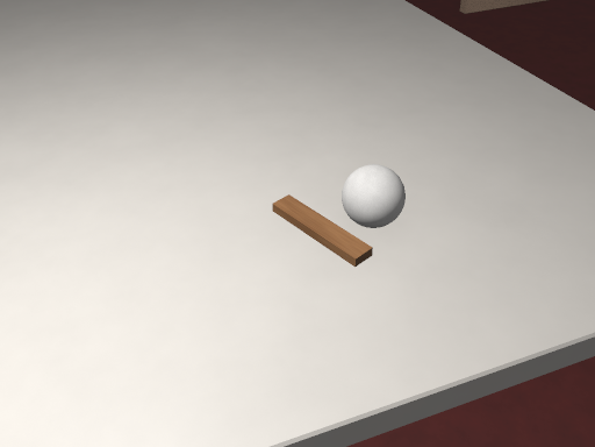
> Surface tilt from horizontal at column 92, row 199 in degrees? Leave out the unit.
0
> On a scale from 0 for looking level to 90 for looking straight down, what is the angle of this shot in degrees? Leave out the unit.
38
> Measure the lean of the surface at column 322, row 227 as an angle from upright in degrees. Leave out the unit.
89
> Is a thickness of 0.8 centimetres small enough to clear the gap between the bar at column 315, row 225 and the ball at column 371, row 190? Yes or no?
yes
